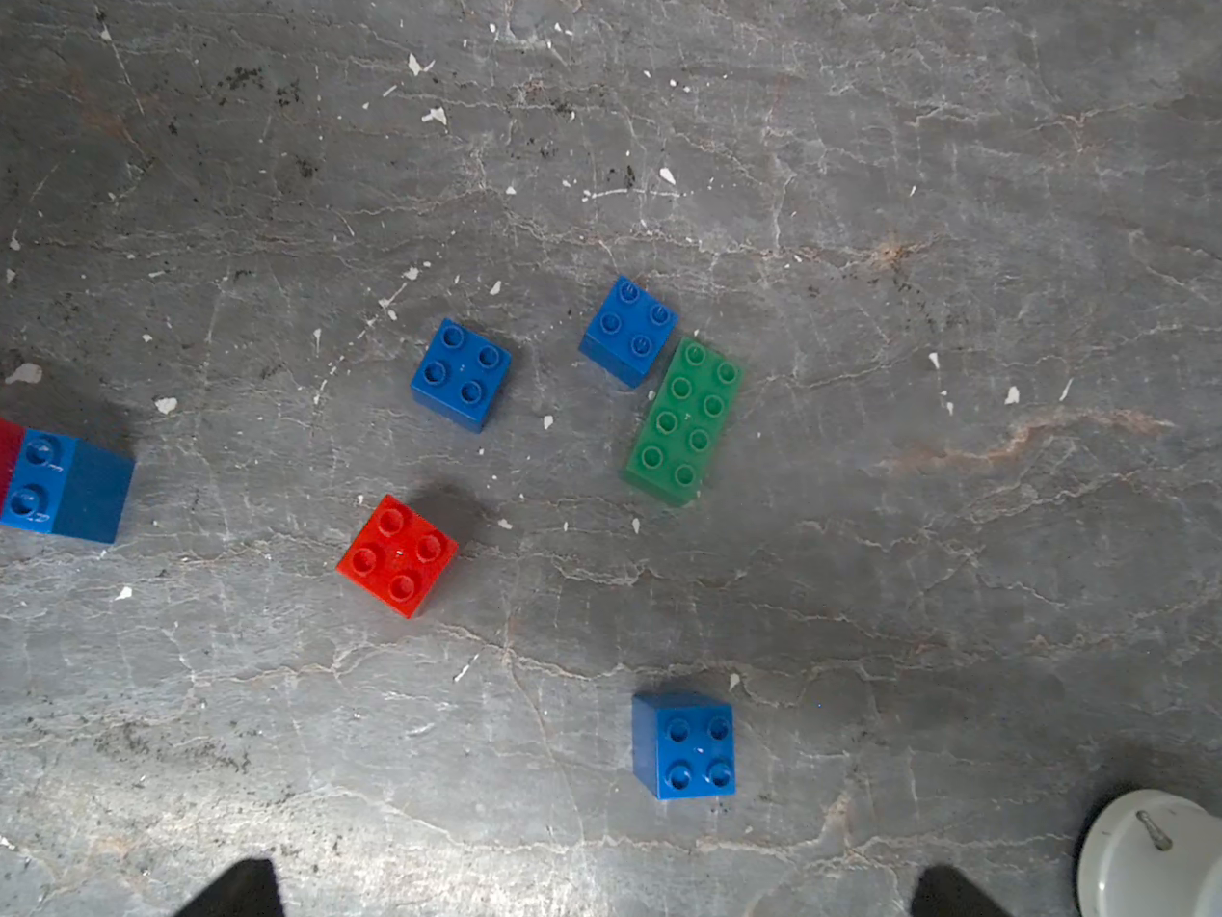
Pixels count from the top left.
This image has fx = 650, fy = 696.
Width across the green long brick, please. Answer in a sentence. My estimate is 1.3 in.
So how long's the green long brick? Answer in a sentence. I'd say 2.6 in.
